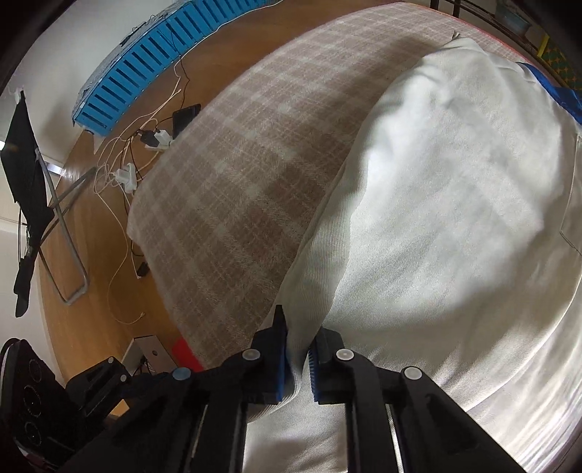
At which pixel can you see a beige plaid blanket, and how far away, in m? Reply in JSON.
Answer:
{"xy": [254, 163], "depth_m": 0.170}

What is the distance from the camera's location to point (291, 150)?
0.527 ft

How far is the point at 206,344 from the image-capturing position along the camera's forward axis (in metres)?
0.16

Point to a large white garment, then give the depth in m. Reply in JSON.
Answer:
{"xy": [454, 181], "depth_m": 0.117}

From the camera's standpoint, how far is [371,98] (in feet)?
0.48

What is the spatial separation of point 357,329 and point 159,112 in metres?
1.07

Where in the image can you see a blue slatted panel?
(152, 61)

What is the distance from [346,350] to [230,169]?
164mm

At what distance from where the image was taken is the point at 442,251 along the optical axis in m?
0.11

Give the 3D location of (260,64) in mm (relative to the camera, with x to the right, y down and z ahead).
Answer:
(-41, -234, 205)

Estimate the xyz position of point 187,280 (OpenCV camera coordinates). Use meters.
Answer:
(-0.088, 0.023, 0.173)

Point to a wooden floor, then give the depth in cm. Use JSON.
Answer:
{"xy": [108, 254], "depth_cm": 67.3}

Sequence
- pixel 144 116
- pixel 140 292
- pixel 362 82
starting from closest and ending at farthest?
pixel 362 82
pixel 140 292
pixel 144 116

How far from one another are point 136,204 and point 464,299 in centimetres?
33.9

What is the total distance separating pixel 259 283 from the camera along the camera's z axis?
15.0 centimetres

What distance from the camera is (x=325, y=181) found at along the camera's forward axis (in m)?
0.15

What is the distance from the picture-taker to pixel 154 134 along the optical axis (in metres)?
0.56

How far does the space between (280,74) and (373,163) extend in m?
0.17

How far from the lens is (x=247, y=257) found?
0.16 m

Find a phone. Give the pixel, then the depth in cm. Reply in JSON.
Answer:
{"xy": [186, 116], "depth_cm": 46.6}

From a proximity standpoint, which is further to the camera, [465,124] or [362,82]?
[362,82]
